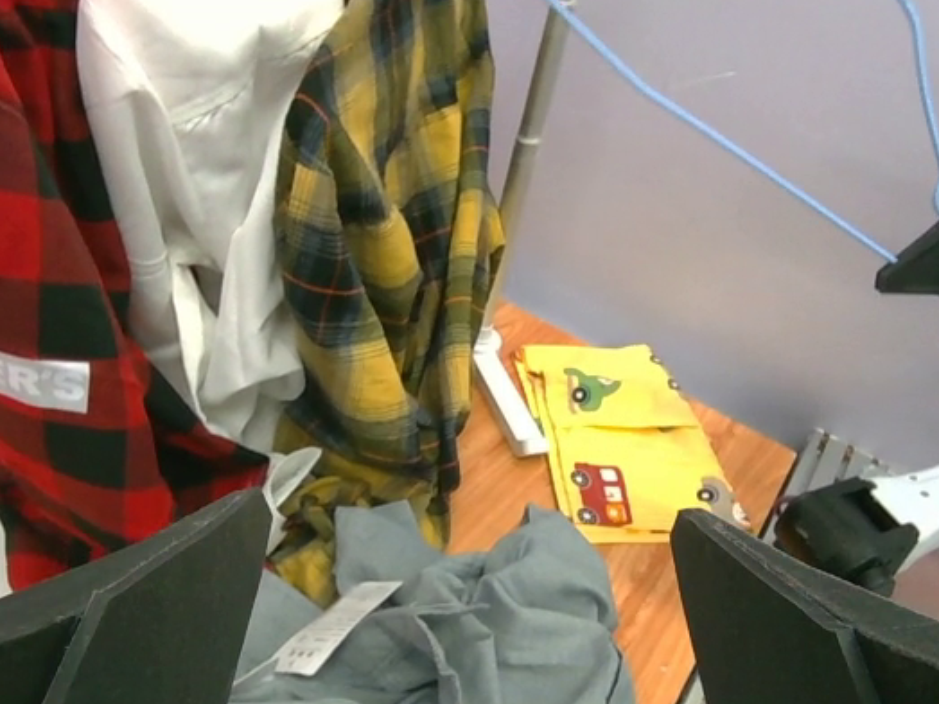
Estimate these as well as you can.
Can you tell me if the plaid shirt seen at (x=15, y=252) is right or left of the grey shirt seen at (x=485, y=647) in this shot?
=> Left
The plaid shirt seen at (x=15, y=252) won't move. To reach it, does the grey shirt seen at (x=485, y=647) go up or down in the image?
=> Up
